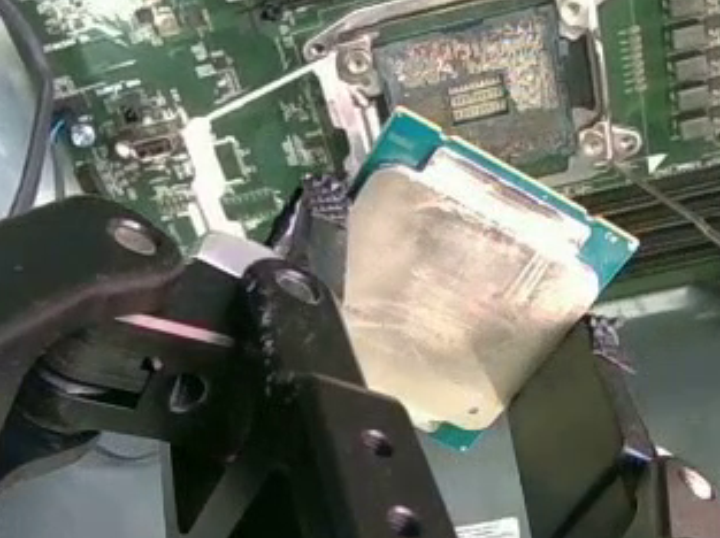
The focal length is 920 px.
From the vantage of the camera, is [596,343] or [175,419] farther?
[596,343]

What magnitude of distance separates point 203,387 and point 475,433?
6.5 centimetres

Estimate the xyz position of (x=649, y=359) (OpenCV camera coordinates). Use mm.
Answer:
(104, 33, 322)

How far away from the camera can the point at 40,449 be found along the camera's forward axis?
0.336 ft

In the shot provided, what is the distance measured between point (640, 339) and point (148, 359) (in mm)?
260

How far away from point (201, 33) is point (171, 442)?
21.6 centimetres

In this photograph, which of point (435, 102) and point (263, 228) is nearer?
point (435, 102)

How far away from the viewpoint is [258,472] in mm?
94

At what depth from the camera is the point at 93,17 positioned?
0.993 ft

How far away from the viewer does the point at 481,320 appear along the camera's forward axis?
0.484 feet

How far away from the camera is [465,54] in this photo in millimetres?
300

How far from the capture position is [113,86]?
315mm

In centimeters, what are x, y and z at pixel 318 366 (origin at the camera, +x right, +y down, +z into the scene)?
(-0.4, 1.1, 9.9)

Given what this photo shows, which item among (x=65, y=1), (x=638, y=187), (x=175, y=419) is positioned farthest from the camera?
(x=638, y=187)

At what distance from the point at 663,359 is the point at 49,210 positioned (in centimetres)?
26.4

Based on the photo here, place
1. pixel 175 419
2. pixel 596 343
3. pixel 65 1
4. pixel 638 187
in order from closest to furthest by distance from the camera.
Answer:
pixel 175 419 < pixel 596 343 < pixel 65 1 < pixel 638 187

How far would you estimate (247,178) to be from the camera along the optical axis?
32.8cm

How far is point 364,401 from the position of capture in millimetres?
92

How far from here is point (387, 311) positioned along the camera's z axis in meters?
0.15

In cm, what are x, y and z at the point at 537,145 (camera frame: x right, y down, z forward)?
(6.0, -4.1, 31.4)

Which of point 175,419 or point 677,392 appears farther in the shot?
point 677,392

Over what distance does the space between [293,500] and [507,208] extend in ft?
0.23
